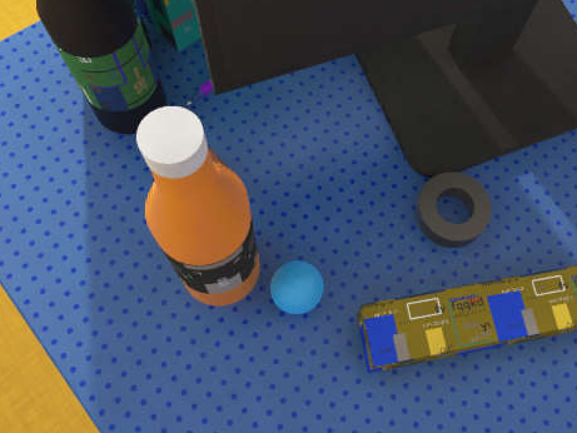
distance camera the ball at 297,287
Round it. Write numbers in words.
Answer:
Forty-eight centimetres
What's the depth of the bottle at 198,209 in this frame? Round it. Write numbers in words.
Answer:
Thirty-six centimetres
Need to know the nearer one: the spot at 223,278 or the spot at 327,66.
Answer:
The spot at 223,278
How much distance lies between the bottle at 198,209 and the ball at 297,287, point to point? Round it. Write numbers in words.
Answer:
Fifteen centimetres
